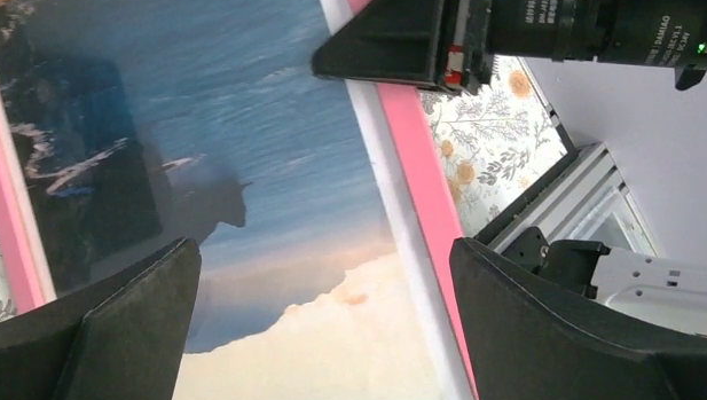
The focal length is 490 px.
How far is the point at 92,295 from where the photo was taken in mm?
95

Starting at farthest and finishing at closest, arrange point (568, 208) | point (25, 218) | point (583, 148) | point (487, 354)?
point (583, 148) → point (568, 208) → point (25, 218) → point (487, 354)

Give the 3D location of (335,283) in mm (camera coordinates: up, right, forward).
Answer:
(-52, -12, 309)

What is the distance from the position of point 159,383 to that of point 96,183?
0.278 m

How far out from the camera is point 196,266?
0.476 feet

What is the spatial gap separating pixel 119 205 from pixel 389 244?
0.194m

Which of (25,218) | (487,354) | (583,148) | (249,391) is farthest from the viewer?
(583,148)

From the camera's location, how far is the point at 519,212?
668 millimetres

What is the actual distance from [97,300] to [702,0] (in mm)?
265

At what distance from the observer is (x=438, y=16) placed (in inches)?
9.66

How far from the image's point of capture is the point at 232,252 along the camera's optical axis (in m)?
0.325

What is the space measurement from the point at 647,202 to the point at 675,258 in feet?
0.335

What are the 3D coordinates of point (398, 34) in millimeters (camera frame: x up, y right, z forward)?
(89, 24, 263)

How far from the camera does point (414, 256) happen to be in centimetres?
29.7

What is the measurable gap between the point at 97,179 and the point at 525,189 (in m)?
0.532

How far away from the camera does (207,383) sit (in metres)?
0.337

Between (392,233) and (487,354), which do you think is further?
(392,233)

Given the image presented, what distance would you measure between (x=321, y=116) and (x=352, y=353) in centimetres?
14.8

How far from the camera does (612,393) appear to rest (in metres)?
0.067

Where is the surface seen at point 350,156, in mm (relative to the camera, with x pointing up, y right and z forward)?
(27, -2, 300)

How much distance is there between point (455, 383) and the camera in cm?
29.7

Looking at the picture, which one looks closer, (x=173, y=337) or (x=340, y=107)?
(x=173, y=337)
